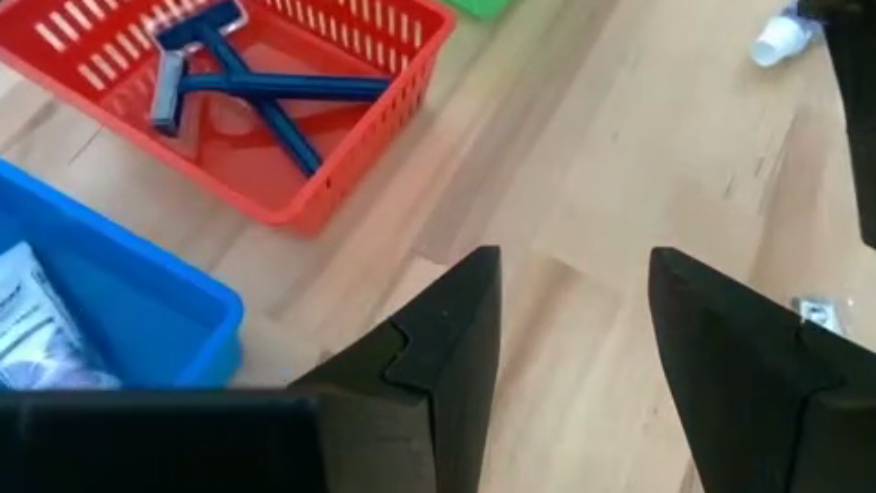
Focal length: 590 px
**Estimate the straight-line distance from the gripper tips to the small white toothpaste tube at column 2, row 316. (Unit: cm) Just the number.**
23.4

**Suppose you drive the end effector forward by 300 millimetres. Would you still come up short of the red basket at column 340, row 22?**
No.

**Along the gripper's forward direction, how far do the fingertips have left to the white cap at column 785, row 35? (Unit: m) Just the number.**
0.216

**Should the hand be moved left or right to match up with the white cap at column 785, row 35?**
right

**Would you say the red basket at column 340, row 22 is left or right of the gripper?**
left

